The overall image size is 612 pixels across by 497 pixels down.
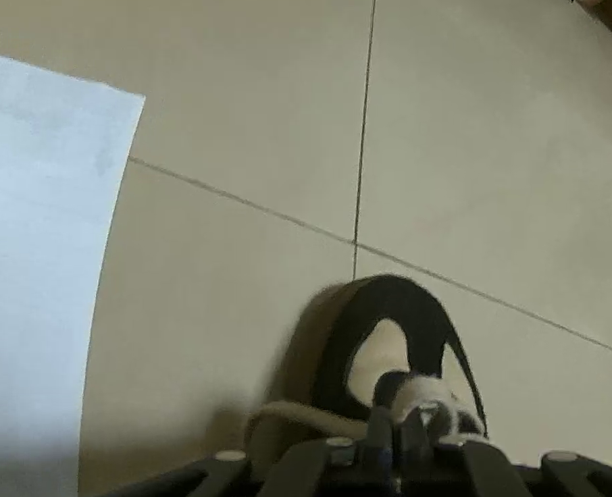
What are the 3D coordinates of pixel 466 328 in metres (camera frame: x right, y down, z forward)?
(0.101, 0.051, 0.307)

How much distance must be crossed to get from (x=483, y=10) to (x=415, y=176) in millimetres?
384

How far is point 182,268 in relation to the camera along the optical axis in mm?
232

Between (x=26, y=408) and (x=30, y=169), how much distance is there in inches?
4.29

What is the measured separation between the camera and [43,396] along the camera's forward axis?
176mm

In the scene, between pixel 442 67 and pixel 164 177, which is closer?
pixel 164 177

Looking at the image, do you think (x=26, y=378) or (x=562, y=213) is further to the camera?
(x=562, y=213)

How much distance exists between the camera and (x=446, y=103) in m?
0.416

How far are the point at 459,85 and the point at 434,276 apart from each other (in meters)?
0.226

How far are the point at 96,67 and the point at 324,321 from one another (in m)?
0.191

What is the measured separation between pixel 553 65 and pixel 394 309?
1.927 feet

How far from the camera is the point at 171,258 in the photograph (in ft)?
0.760

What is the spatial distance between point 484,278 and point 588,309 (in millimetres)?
141

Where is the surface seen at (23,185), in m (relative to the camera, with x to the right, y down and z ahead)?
(-0.133, -0.032, 0.208)

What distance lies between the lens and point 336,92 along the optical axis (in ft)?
1.137

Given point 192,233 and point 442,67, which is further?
point 442,67

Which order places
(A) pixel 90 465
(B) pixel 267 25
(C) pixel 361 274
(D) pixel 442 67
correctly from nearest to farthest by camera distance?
(A) pixel 90 465 < (C) pixel 361 274 < (B) pixel 267 25 < (D) pixel 442 67

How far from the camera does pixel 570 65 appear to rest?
2.241 ft

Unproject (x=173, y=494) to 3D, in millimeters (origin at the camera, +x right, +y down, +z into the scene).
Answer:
(-25, 42, 80)

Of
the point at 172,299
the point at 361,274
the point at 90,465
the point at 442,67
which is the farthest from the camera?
the point at 442,67

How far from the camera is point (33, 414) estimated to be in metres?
0.170

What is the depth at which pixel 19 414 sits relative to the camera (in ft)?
0.550

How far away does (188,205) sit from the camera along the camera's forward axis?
24.8 cm
